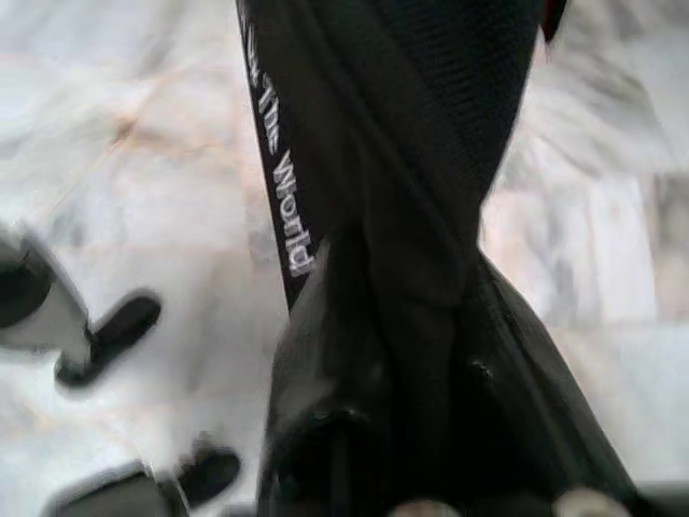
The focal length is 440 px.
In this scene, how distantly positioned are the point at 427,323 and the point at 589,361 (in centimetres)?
88.0

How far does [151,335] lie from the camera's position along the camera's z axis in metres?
0.715

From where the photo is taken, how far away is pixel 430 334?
0.200ft

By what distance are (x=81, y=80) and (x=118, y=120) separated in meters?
0.140

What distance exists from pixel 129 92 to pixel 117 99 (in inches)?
1.11

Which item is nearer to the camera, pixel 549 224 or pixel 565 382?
pixel 565 382

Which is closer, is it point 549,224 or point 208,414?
point 208,414

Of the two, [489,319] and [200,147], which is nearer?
[489,319]

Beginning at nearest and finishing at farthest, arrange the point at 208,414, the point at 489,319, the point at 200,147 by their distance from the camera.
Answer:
the point at 489,319 < the point at 208,414 < the point at 200,147

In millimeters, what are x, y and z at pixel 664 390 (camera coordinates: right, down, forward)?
(590, 249, 793)

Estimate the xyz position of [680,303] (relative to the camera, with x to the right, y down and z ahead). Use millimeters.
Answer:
(653, 94, 836)

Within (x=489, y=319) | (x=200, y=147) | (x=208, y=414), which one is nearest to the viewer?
(x=489, y=319)

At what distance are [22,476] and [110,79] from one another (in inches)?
29.02

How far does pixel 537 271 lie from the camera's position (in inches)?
33.38

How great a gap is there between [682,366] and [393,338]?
98.9 cm

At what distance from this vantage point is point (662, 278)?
851mm

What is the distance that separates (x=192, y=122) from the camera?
33.99 inches

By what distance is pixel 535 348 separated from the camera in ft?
0.199

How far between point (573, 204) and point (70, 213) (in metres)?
0.985

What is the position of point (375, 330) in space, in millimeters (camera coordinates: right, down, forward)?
(4, 11, 61)

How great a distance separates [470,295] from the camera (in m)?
0.063

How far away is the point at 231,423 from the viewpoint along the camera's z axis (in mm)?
667

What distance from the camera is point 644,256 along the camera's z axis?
86.6 centimetres
